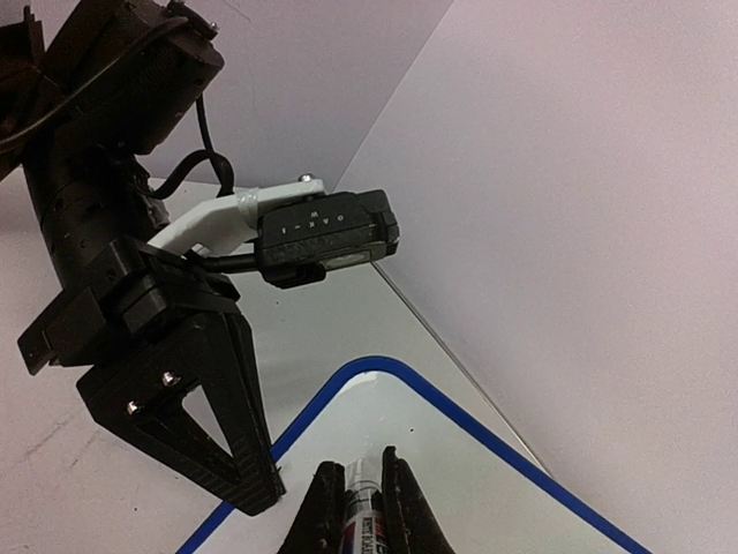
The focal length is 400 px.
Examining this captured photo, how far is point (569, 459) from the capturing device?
473mm

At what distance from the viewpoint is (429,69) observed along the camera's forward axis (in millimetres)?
626

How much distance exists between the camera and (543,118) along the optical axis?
49.8 centimetres

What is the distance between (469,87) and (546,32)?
156 mm

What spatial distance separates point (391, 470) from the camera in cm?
8.3

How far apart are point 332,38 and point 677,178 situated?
20.86 inches

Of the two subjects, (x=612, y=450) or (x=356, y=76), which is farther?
(x=356, y=76)

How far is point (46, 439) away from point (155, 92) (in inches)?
9.36

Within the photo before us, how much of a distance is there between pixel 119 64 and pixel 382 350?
16.87 inches

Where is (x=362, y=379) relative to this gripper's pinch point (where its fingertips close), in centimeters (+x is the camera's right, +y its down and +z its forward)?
(-0.2, -1.4, 5.0)

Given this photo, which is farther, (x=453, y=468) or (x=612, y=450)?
(x=612, y=450)

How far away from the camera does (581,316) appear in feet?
1.550

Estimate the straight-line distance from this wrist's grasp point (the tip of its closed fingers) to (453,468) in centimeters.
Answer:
5.1

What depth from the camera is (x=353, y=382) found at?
5.66 inches

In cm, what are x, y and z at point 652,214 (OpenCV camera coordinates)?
(36.7, -8.0, 40.4)

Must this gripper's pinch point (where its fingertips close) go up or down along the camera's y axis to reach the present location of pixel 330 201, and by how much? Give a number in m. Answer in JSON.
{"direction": "up", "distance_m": 0.079}

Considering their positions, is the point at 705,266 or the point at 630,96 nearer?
the point at 705,266

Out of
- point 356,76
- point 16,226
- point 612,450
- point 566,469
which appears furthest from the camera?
point 356,76

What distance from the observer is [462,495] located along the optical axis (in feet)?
0.419

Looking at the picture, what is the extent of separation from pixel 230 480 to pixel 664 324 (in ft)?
1.652

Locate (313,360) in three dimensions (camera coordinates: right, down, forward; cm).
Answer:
(-5.1, 8.8, 41.3)

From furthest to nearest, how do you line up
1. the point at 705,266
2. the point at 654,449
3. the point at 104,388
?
the point at 654,449
the point at 705,266
the point at 104,388

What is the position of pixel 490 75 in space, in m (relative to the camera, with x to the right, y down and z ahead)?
(0.204, -0.318, 0.549)

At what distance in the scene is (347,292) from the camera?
55.7 cm

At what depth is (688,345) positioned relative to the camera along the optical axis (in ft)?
1.218

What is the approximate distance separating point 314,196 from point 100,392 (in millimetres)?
113

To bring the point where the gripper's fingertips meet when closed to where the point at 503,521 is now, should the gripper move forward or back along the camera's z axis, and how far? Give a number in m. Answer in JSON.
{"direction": "forward", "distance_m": 0.032}
